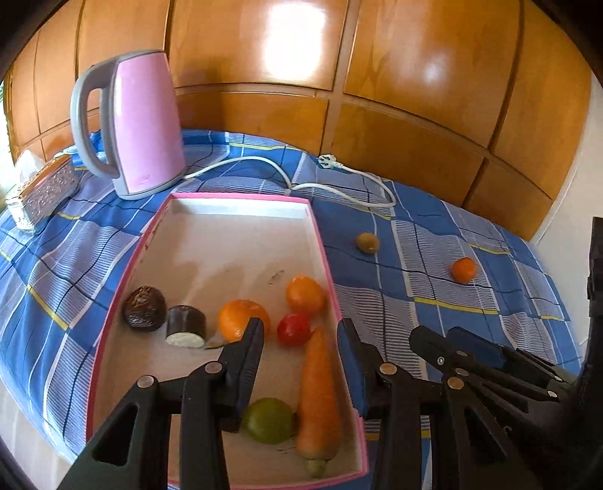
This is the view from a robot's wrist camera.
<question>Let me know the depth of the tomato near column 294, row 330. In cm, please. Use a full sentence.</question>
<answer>Seen from the camera, the tomato near column 294, row 330 lies at a depth of 16.7 cm.</answer>
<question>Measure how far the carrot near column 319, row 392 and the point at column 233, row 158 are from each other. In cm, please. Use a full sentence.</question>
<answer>The direct distance between the carrot near column 319, row 392 and the point at column 233, row 158 works out to 44.4 cm.</answer>
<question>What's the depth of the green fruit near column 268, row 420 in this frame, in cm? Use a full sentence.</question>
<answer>The camera's distance to the green fruit near column 268, row 420 comes out to 11.6 cm.</answer>
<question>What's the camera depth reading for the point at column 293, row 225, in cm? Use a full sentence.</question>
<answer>The camera sees the point at column 293, row 225 at a depth of 29.0 cm.</answer>
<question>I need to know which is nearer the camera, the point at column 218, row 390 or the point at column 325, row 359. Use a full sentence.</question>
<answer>Weighing the point at column 218, row 390 against the point at column 325, row 359 for camera distance, the nearer is the point at column 218, row 390.</answer>
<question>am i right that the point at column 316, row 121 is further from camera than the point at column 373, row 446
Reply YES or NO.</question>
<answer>YES</answer>
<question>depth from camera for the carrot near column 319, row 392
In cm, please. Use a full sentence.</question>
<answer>Judging by eye, the carrot near column 319, row 392 is 13.8 cm from the camera.</answer>
